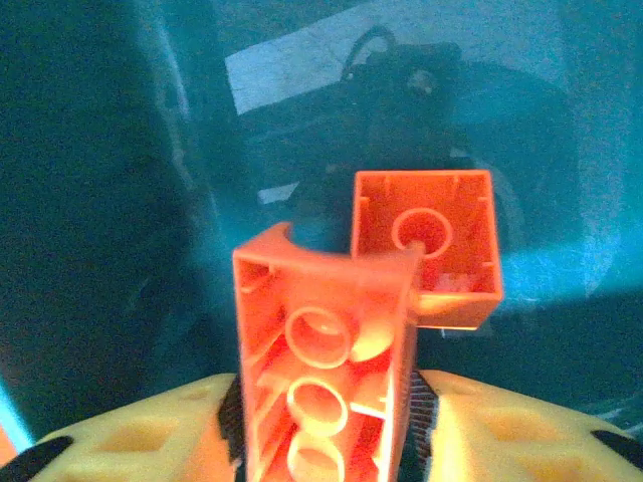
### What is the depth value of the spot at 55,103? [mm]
80 mm, roughly.

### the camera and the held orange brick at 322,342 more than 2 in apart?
Yes

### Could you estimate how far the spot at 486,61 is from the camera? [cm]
Close to 9 cm.

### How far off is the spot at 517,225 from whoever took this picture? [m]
The camera is 0.10 m from the spot at 517,225.

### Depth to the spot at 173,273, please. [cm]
Looks like 11 cm.

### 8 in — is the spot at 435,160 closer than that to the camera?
Yes

